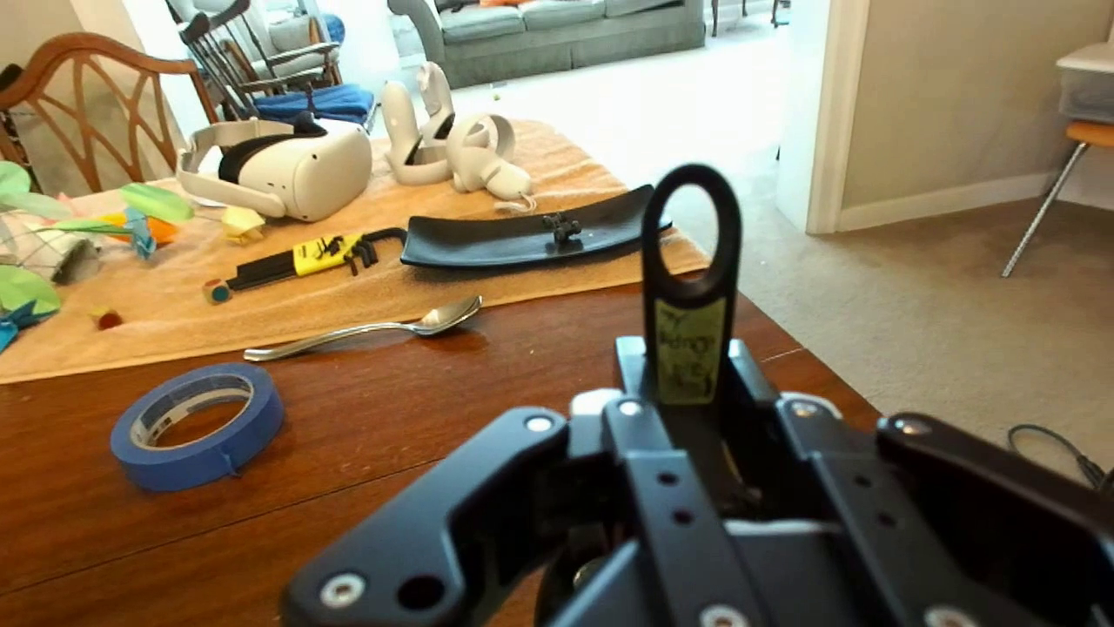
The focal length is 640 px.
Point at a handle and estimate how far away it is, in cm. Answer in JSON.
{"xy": [257, 353], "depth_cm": 54.0}
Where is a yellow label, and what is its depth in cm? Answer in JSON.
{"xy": [690, 327], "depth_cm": 15.0}
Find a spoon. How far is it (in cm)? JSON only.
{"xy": [450, 314], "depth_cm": 54.0}
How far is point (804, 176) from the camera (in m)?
2.144
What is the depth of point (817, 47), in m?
1.907
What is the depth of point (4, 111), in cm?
138.7
